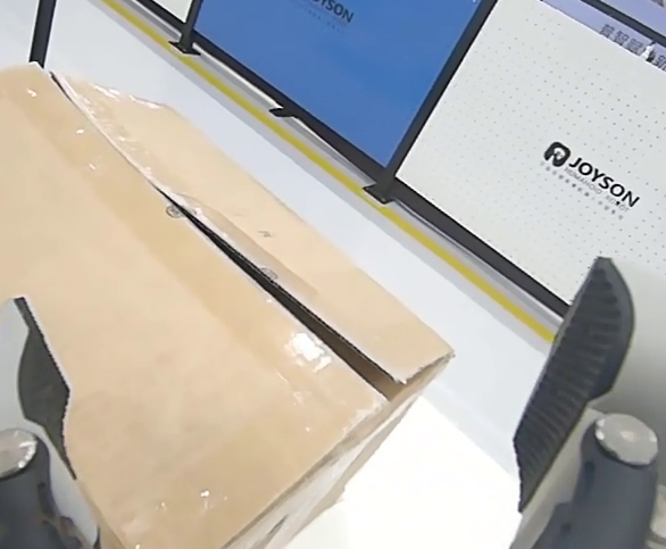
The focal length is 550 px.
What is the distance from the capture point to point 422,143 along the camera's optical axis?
8.352ft

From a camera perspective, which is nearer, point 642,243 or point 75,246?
point 75,246

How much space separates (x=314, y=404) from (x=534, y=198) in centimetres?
231.9

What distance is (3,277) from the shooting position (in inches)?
9.00

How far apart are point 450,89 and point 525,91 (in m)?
0.333

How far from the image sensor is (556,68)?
2.161 m

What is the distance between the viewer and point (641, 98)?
2.033 metres

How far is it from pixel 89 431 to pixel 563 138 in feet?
7.721

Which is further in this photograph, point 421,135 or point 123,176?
point 421,135

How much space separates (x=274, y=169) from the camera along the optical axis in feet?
7.497

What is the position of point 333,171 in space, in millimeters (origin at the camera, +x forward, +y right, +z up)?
(2551, -2, 470)

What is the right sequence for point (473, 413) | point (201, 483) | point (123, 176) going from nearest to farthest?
point (201, 483)
point (123, 176)
point (473, 413)

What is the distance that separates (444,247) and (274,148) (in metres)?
0.888

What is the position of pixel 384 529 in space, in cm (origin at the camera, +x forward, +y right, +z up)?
(42.9, 3.8, -19.4)

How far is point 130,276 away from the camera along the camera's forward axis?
9.91 inches

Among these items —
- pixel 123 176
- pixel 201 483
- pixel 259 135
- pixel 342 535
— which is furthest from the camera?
pixel 259 135

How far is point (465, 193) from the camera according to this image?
2.508 meters

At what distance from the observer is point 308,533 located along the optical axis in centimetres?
39.7

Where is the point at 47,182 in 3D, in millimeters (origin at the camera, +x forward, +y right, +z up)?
(275, -146, 45)

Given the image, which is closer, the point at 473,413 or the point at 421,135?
the point at 473,413

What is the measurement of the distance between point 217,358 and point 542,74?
7.623ft

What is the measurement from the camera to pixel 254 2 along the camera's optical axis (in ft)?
9.032

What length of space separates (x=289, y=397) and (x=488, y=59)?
93.34 inches
